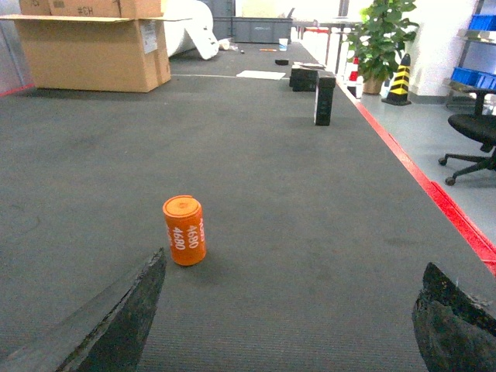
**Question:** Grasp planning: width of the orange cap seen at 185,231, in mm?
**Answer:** roughly 42 millimeters

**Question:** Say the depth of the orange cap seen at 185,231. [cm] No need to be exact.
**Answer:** The depth is 37 centimeters.

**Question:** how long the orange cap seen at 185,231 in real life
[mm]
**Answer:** 89 millimeters or so.

